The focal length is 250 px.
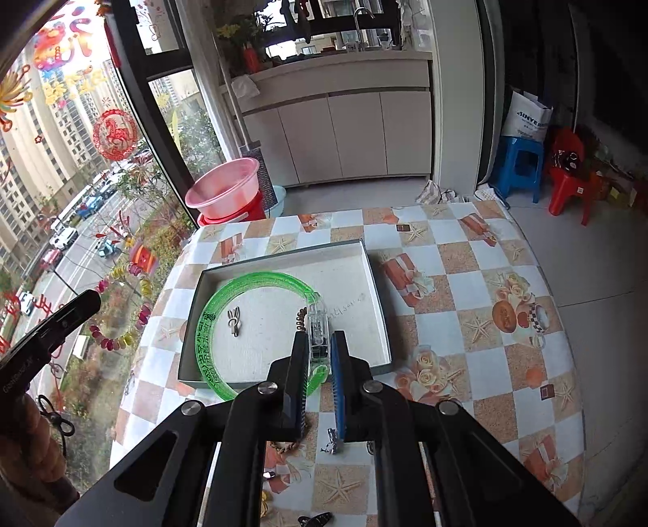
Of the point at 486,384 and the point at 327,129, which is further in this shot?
the point at 327,129

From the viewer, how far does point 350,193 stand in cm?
151.1

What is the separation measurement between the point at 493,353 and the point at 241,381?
0.335 meters

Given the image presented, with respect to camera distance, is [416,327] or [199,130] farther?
[199,130]

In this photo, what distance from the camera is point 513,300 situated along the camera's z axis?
293mm

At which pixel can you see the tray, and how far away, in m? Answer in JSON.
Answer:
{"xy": [370, 285], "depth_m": 0.363}

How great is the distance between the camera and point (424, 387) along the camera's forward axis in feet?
0.862

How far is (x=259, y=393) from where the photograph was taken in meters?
0.075

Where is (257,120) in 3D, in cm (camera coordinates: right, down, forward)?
(-35.1, -91.5, 122.4)

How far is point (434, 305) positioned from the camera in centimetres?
33.0

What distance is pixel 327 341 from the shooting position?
119 mm

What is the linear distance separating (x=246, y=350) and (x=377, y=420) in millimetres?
308

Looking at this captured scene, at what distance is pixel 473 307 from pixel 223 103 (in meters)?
1.549

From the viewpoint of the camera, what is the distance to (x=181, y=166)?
3.367 feet

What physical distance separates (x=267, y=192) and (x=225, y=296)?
1.400 m

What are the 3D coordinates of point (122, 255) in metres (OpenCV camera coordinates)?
(-0.793, -0.087, 0.785)

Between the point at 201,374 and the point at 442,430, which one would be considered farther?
the point at 201,374

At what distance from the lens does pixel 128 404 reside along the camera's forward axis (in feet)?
0.970

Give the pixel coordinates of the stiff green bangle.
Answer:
(227, 324)
